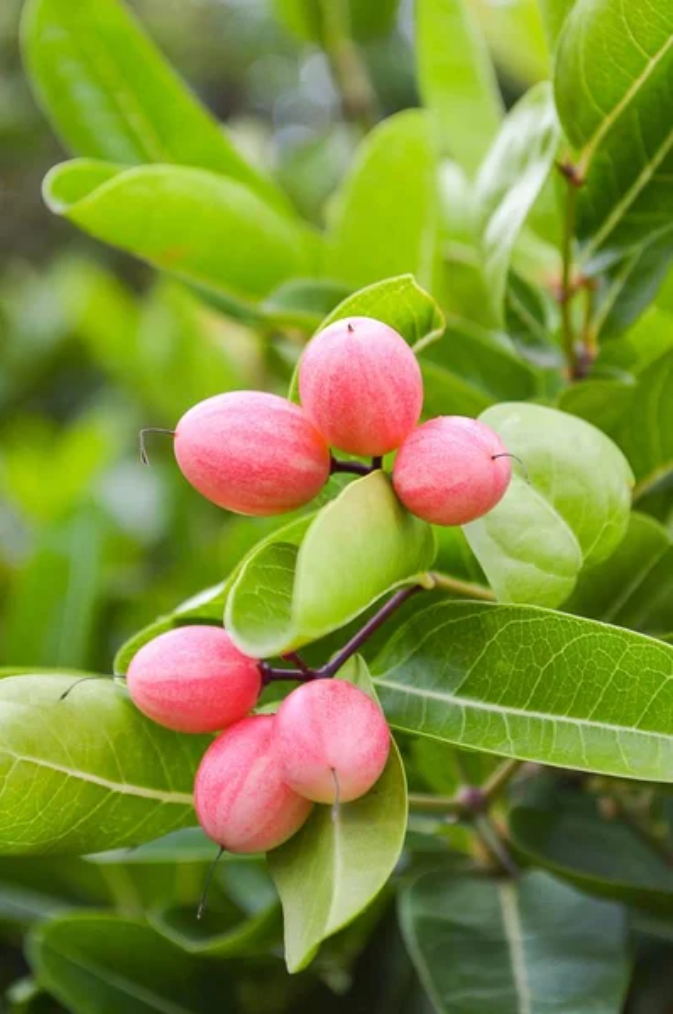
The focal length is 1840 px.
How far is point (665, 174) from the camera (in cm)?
30.2
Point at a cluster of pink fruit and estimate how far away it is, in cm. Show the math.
Pixel: (284, 480)
Opposite edges: (224, 845), (376, 323)
Apparent size = √((376 - 224)² + (845 - 323)²) = 544 px
True size ≈ 7.2 cm
Distance = focal length · true size / apparent size = 1840 · 7.2 / 544 = 24.4 cm
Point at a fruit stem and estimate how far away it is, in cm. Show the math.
Pixel: (367, 631)
Opposite edges: (320, 678), (421, 585)
Apparent size = √((421 - 320)² + (678 - 585)²) = 137 px
True size ≈ 1.9 cm
Distance = focal length · true size / apparent size = 1840 · 1.9 / 137 = 25.5 cm
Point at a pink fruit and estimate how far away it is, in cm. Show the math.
Pixel: (252, 453)
Opposite edges: (176, 431), (328, 475)
Apparent size = √((328 - 176)² + (475 - 431)²) = 158 px
True size ≈ 2.1 cm
Distance = focal length · true size / apparent size = 1840 · 2.1 / 158 = 24.5 cm
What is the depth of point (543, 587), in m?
0.259
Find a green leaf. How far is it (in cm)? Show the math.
Pixel: (340, 857)
Opposite edges: (289, 969), (364, 665)
Apparent size = √((364 - 289)² + (969 - 665)²) = 313 px
True size ≈ 4.1 cm
Distance = focal length · true size / apparent size = 1840 · 4.1 / 313 = 24.1 cm
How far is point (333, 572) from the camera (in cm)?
22.4
